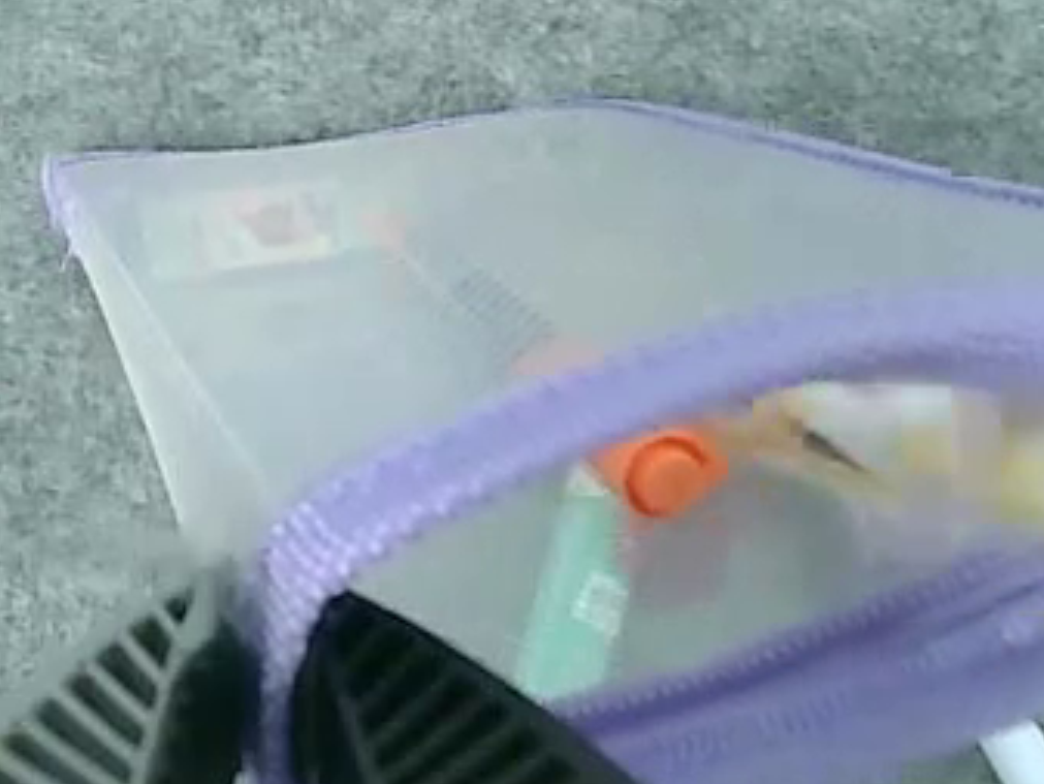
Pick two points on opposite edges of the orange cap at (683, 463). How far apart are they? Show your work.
Physical span ≈ 2.4 cm
Opposite edges: (615, 492), (721, 448)
Apparent span = √((721 - 615)² + (492 - 448)²) = 115 px
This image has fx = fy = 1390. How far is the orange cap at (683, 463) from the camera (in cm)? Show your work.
Distance = focal length · physical span / apparent span = 1390 · 2.4 / 115 = 29.0 cm
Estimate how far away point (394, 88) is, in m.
0.32
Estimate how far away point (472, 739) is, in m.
0.10
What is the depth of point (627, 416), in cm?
12.0
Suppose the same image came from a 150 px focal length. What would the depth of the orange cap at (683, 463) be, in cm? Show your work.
Distance = focal length · physical span / apparent span = 150 · 2.4 / 115 = 3.1 cm
